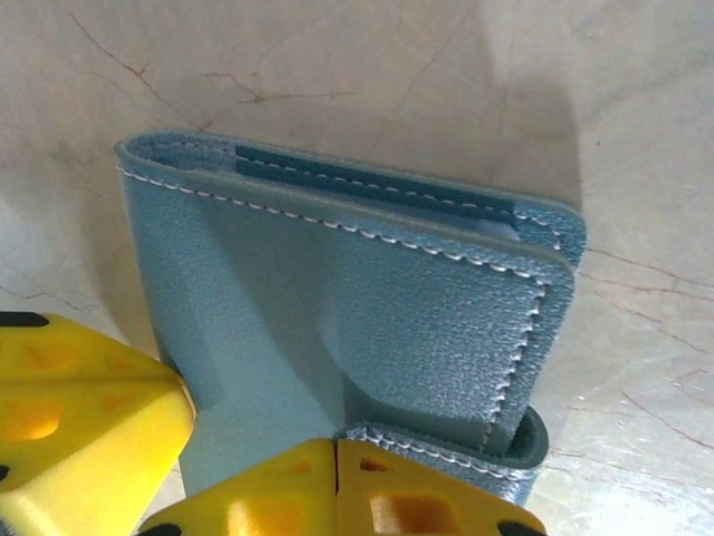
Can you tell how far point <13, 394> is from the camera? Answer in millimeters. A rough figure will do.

90 mm

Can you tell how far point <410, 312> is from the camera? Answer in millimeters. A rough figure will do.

78 mm

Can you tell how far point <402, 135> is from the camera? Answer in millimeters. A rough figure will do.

80 mm

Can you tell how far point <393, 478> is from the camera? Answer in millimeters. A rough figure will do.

74 mm

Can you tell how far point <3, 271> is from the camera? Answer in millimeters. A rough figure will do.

139 mm

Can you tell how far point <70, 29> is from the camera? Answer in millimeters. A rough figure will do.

89 mm

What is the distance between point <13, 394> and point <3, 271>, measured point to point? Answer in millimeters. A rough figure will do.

66 mm

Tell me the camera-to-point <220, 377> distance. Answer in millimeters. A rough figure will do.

103 mm

